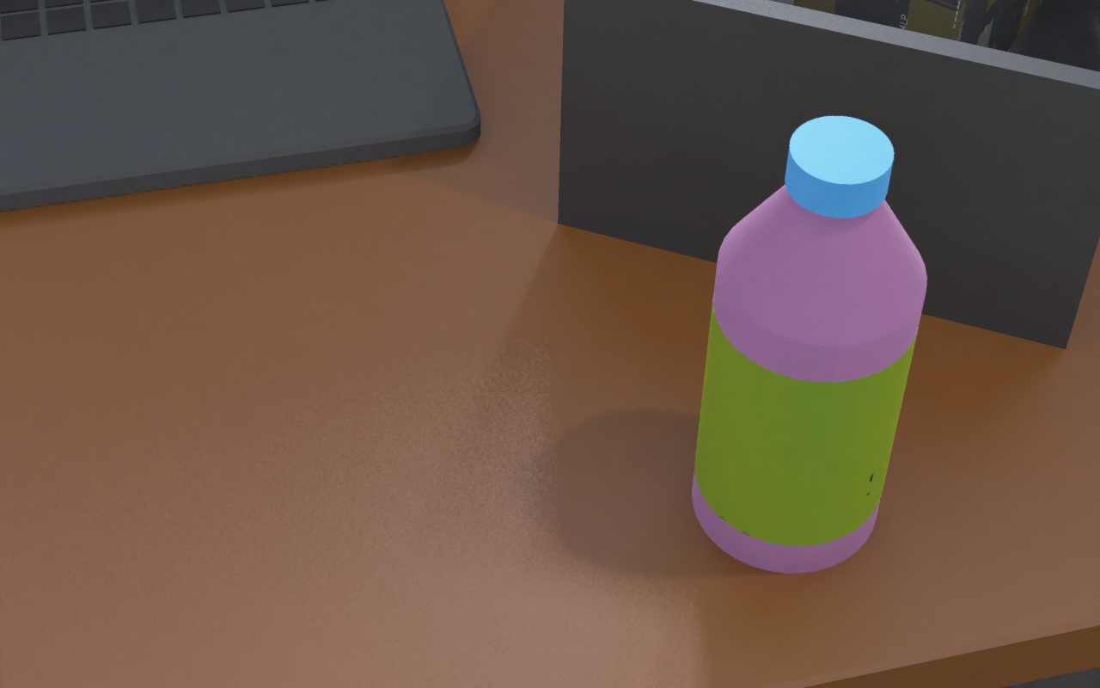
### If I drew a straight line from the bottle at (808, 357) to the spot at pixel (200, 201), how long would it be in centimetres? Tell me briefly.
About 29.8 centimetres apart.

### If I drew a straight line from the spot at pixel (253, 7) to the spot at pixel (1053, 293), how long would it be in centimetres? Tell me briefly.
About 36.0 centimetres apart.

### If I drew a straight line from the spot at pixel (766, 123) to the spot at pixel (964, 86), how long would it be in centimetres? Tell me briefly.
About 7.5 centimetres apart.

